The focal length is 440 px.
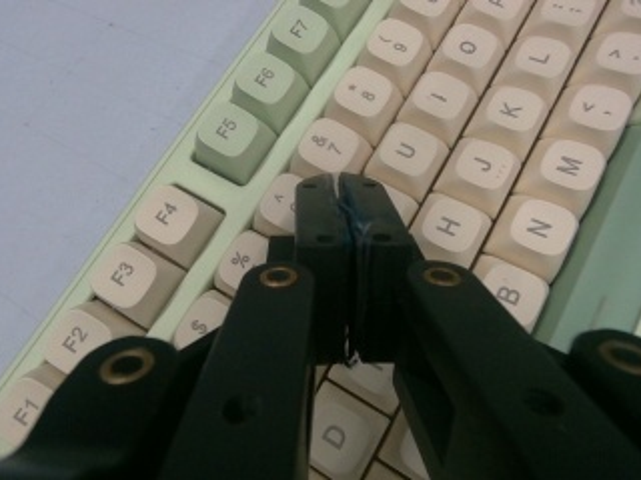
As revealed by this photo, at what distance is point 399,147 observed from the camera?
0.382ft

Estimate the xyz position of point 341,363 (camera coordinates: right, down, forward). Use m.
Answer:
(0.005, 0.027, 0.095)

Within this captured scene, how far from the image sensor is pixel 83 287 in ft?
0.363

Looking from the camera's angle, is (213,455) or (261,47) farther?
(261,47)

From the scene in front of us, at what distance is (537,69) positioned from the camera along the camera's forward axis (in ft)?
0.393

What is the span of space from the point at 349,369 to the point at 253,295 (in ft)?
0.118

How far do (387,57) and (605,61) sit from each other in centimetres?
5.8

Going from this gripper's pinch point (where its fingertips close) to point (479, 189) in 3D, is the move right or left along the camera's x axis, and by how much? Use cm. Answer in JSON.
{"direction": "right", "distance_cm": 3.7}

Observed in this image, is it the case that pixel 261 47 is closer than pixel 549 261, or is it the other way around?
pixel 549 261

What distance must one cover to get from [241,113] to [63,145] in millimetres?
103

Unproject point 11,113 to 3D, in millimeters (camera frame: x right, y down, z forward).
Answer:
(-137, -56, 189)

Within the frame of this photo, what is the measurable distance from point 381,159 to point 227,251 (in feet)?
0.154

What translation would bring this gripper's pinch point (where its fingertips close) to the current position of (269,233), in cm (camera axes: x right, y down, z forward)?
(-1.6, 0.3, 0.3)

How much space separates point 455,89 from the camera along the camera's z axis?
12.1 cm

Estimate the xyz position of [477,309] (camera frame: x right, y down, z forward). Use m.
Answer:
(0.025, 0.011, 0.069)

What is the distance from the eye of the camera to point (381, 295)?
0.274 ft

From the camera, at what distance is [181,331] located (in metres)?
0.104

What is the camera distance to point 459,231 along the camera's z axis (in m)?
0.107

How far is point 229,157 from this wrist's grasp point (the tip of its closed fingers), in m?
0.034

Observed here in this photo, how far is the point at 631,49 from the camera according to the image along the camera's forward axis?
0.386 ft

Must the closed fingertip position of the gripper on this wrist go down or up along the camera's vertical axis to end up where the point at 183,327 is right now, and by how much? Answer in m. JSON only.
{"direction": "down", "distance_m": 0.025}

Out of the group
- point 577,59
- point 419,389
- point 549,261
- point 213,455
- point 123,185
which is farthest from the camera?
point 123,185

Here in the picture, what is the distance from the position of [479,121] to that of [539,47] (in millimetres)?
29

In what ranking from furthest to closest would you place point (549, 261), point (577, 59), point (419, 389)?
point (577, 59) > point (549, 261) > point (419, 389)

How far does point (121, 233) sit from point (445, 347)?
0.299 ft

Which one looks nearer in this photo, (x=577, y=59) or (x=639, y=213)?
(x=639, y=213)

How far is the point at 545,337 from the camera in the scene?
0.100 metres
